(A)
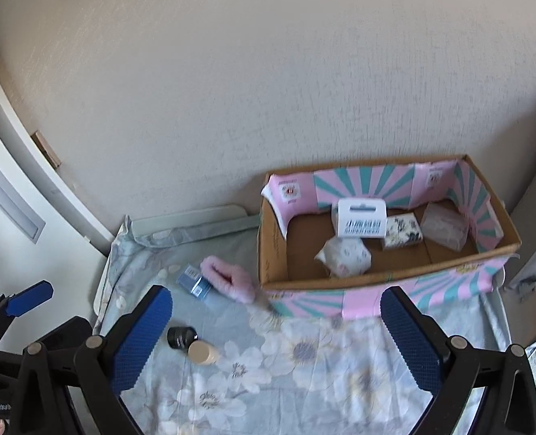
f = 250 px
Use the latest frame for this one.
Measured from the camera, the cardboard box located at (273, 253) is 0.293m away.
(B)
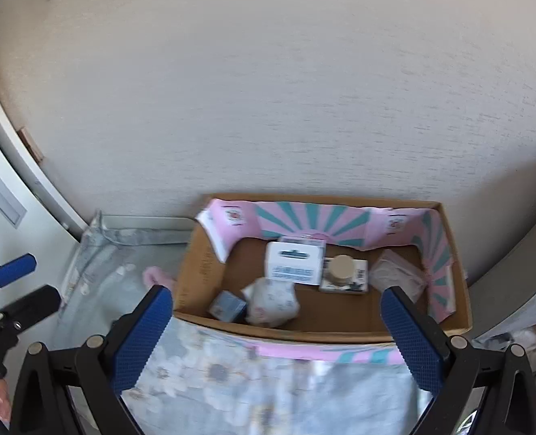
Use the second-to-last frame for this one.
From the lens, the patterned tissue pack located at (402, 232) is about 0.313m away.
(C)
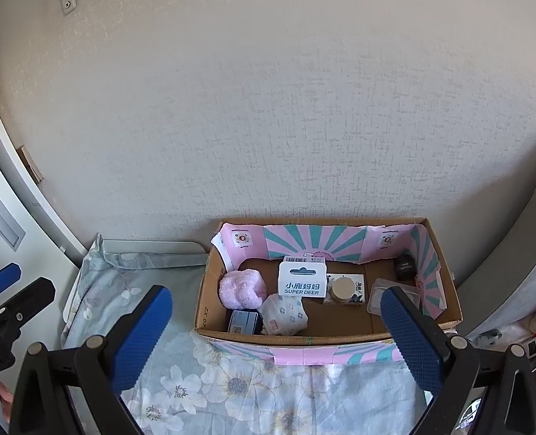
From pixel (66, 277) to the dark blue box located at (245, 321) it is 0.393m.
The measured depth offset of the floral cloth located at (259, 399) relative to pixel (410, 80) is 0.074m.
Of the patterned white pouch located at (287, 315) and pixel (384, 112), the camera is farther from the patterned white pouch located at (287, 315).
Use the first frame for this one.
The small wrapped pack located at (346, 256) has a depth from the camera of 0.296m.
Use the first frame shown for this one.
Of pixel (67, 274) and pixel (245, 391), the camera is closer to pixel (245, 391).
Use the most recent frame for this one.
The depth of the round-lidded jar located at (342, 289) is 0.315m.
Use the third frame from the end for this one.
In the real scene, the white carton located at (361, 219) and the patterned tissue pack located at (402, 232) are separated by 0.080m, point to point.
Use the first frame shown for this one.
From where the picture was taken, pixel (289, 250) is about 0.355m away.
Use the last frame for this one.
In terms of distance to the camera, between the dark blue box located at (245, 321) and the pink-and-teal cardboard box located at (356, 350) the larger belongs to the dark blue box.
